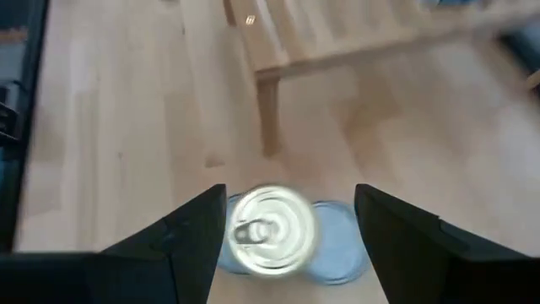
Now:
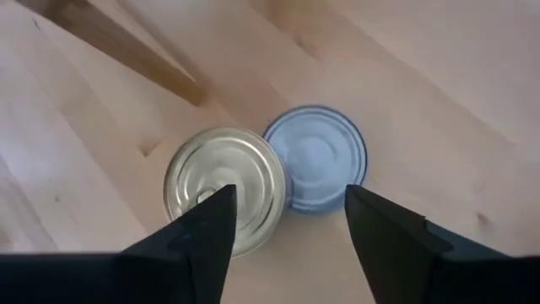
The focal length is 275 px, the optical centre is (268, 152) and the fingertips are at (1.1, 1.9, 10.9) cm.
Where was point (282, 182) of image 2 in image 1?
[312, 245]
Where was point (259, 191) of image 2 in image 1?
[293, 242]
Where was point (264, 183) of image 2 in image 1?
[299, 238]
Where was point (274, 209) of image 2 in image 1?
[298, 261]
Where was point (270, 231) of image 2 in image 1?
[285, 274]
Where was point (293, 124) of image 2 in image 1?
[330, 211]
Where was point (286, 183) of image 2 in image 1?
[314, 247]
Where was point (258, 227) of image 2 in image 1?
[278, 267]
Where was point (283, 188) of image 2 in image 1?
[310, 249]
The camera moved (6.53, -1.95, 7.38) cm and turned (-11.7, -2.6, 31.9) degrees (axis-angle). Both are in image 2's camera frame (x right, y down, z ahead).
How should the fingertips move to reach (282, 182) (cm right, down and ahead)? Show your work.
Match in image 1: (312, 245)
Lens distortion: small
Corrected for the turn = (312, 245) rotated by (11.7, 2.6, -31.9) degrees = (349, 150)
Parallax in x = 349 − 282 = 67 px
Pixels from centre = 349 − 268 = 81 px
Depth = (focal length × move right − pixels from centre × move ahead) ÷ parallax = (275 × 6.53 − 81 × 7.38) ÷ 67 = (1795.75 − 597.78) ÷ 67 = 1197.97 ÷ 67 = 17.9 cm
Right of the camera = (x − centre x) × depth ÷ focal length = (282 − 268) × 17.9 ÷ 275 = 0.9 cm
Down from the camera = (y − centre y) × depth ÷ focal length = (182 − 152) × 17.9 ÷ 275 = 2.0 cm
From the fingertips = (right, down, depth) − fingertips = (0.9, 2.0, 17.9) − (1.1, 1.9, 10.9) = (-0.2, 0.1, 7.0) cm
Between the fingers? no
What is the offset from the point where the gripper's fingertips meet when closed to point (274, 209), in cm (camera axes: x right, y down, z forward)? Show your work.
Match in image 1: (298, 261)
Lens distortion: small
Corrected for the turn = (298, 261) rotated by (11.7, 2.6, -31.9) degrees = (345, 170)
Parallax in x = 345 − 274 = 71 px
Pixels from centre = 345 − 268 = 77 px
Depth = (focal length × move right − pixels from centre × move ahead) ÷ parallax = (275 × 6.53 − 77 × 7.38) ÷ 71 = (1795.75 − 568.26) ÷ 71 = 1227.49 ÷ 71 = 17.3 cm
Right of the camera = (x − centre x) × depth ÷ focal length = (274 − 268) × 17.3 ÷ 275 = 0.4 cm
Down from the camera = (y − centre y) × depth ÷ focal length = (209 − 152) × 17.3 ÷ 275 = 3.6 cm
From the fingertips = (right, down, depth) − fingertips = (0.4, 3.6, 17.3) − (1.1, 1.9, 10.9) = (-0.7, 1.7, 6.4) cm
Between the fingers? no
